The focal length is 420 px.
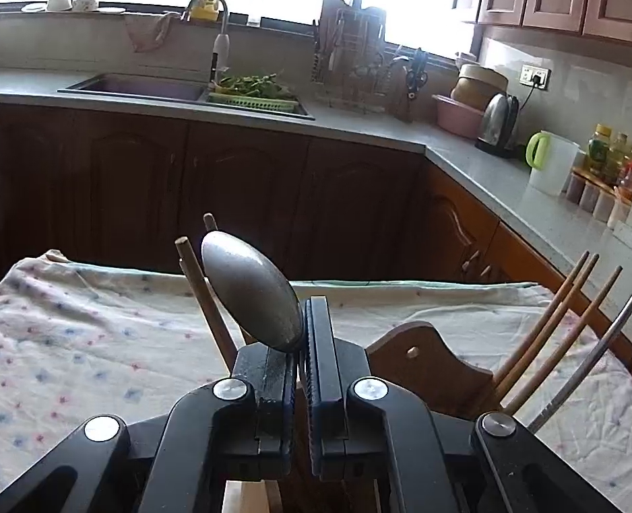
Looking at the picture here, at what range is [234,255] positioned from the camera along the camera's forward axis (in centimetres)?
9.6

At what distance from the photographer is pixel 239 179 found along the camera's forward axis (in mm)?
1188

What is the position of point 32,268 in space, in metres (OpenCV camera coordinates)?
(-0.327, 0.025, 0.402)

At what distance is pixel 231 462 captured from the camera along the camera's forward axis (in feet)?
0.240

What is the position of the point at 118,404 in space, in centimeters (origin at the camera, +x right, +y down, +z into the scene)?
(-16.3, 13.0, 30.8)

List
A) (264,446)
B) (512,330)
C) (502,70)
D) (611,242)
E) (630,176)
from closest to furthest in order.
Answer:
(264,446) < (512,330) < (611,242) < (630,176) < (502,70)

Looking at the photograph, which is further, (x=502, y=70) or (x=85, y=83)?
(x=502, y=70)

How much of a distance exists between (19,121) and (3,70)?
0.594 m

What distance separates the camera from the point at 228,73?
144.2cm

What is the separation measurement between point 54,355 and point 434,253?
987 millimetres

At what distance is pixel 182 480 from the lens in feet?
0.194

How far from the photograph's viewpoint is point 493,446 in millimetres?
67

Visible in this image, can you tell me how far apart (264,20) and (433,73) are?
0.761 meters

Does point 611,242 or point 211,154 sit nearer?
point 611,242

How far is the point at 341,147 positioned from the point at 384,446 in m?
1.169

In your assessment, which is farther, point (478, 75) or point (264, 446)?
point (478, 75)

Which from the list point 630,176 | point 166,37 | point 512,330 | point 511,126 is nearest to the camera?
point 512,330

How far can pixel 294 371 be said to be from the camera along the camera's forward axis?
0.096 m

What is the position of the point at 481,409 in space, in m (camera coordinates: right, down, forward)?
(0.096, 0.091, 0.218)

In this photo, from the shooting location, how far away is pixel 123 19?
1.315 m

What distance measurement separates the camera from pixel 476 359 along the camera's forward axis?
0.458 metres

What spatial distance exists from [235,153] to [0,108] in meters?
0.759
